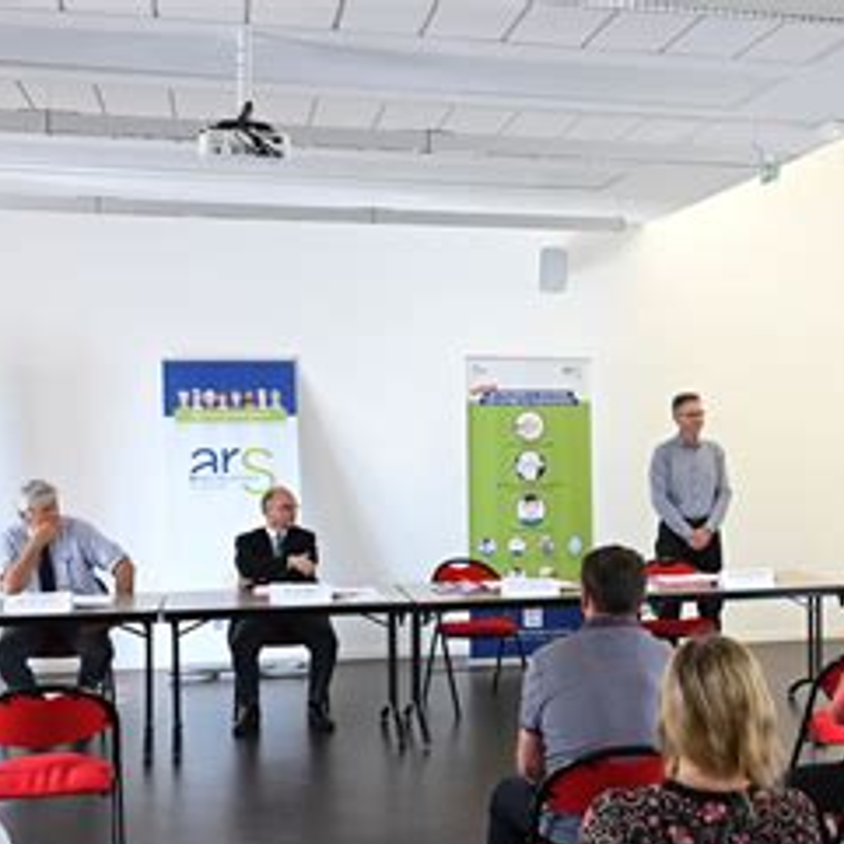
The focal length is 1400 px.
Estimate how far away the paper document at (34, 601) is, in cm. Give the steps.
Edge pixels: (3, 602), (73, 603)
Actual size ≈ 31.7 cm
Size in pixels = sqrt((73 - 3)^2 + (603 - 602)^2) = 70 px
Depth = focal length * actual size / size in pixels = 1400 * 31.7 / 70 = 634.0 cm
